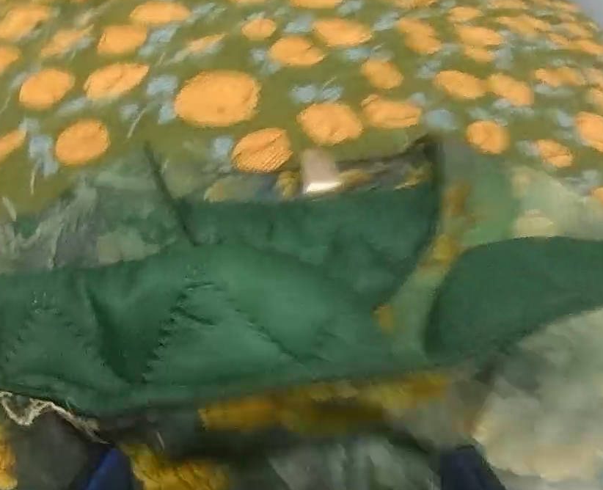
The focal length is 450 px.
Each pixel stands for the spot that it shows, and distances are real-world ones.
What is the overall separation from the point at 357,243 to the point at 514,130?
190mm

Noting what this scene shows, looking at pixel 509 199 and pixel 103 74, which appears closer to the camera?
pixel 509 199

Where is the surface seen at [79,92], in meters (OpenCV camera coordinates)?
(-0.141, -0.106, 0.260)

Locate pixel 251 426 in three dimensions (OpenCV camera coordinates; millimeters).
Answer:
(-15, 55, 130)

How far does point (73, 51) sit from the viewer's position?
300mm

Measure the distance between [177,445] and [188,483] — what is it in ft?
0.040

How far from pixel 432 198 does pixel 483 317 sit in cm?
6.1

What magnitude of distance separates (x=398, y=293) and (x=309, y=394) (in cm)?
5.1

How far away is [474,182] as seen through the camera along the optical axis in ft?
0.652

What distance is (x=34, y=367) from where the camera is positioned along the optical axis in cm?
12.3

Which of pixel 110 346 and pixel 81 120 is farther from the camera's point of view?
pixel 81 120

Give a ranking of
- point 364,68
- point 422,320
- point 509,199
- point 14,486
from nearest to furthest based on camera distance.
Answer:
point 14,486 → point 422,320 → point 509,199 → point 364,68

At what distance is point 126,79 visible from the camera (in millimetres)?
271

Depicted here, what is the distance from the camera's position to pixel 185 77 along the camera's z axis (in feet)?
0.898

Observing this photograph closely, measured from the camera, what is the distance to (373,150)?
24.4 centimetres

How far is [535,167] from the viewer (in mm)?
264

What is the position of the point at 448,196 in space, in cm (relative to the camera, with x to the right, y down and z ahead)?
(6.4, -2.3, 19.0)

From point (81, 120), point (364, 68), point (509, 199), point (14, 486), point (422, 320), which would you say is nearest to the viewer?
point (14, 486)

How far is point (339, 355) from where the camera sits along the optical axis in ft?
0.438

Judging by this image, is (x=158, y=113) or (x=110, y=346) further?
(x=158, y=113)

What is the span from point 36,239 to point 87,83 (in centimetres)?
16.0

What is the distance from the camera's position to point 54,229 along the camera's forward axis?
15.8cm

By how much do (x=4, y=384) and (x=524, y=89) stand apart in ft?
1.297
